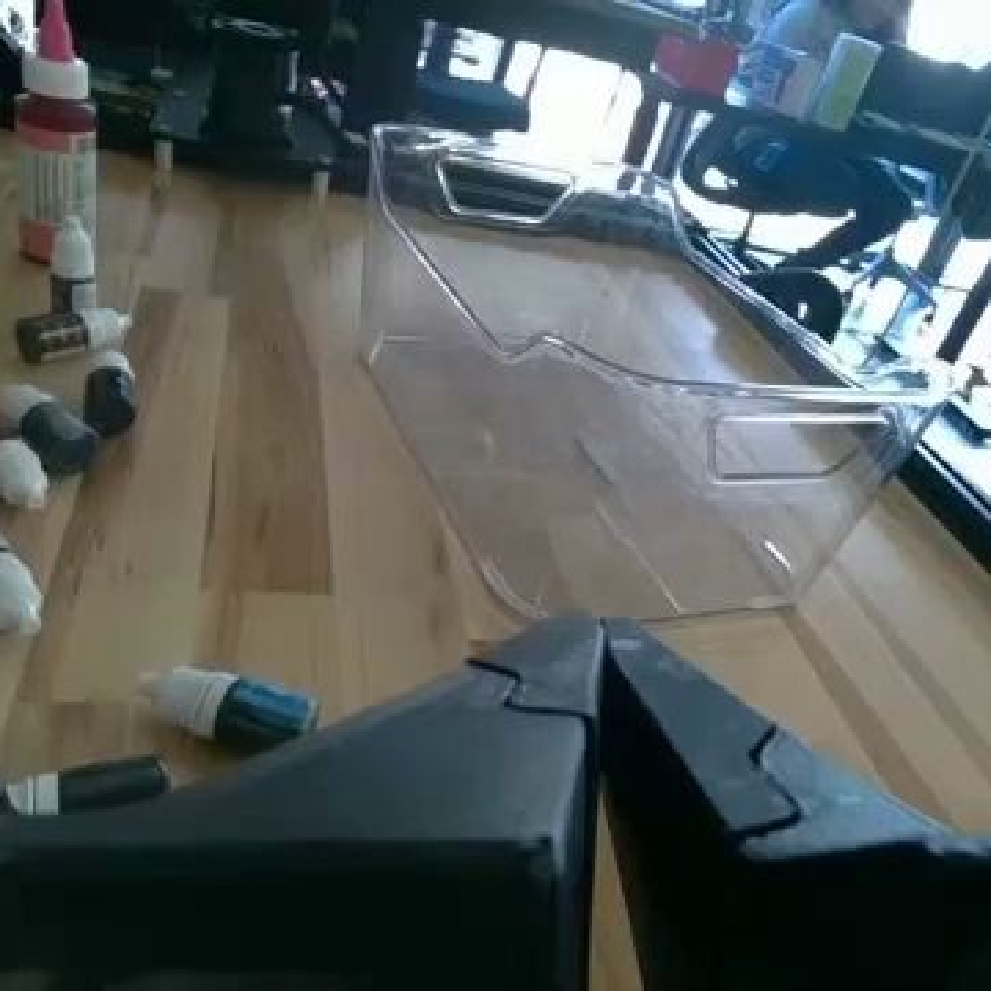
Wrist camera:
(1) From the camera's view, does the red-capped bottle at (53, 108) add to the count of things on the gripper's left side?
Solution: yes
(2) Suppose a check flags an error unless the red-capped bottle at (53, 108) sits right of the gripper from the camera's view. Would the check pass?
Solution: no
